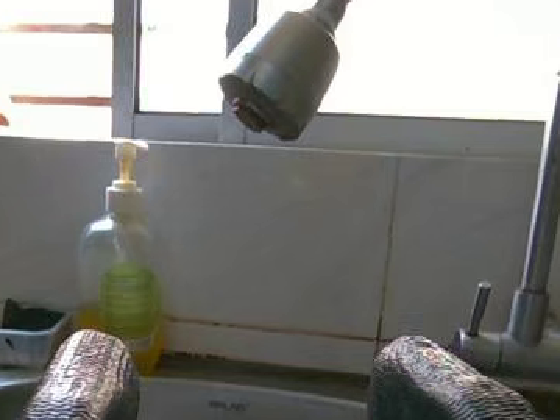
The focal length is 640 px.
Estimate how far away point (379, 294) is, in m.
0.535
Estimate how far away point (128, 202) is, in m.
0.505
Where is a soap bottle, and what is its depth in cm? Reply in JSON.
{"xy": [120, 288], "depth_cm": 50.3}
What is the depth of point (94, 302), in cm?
52.2
